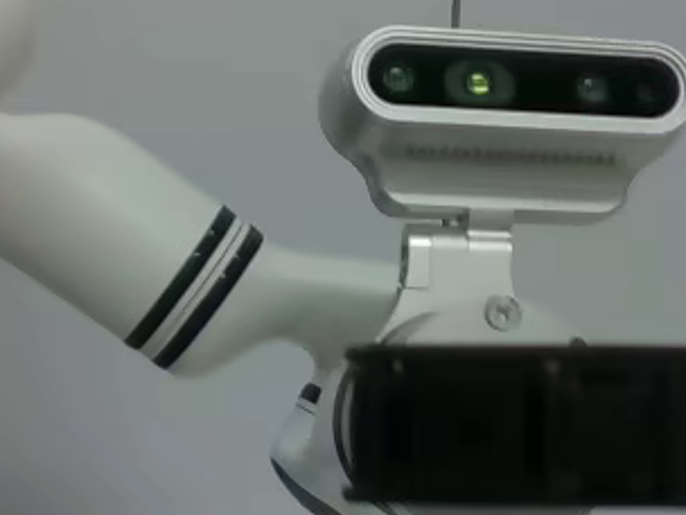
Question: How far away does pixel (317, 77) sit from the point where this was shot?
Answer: roughly 31.2 in

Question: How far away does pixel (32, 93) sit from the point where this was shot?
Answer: roughly 31.3 in

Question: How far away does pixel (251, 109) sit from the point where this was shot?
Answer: roughly 31.3 in

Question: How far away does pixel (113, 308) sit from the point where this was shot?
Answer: roughly 18.5 in

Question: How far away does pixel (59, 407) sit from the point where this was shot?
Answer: roughly 32.7 in

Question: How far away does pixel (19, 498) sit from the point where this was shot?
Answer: roughly 33.1 in

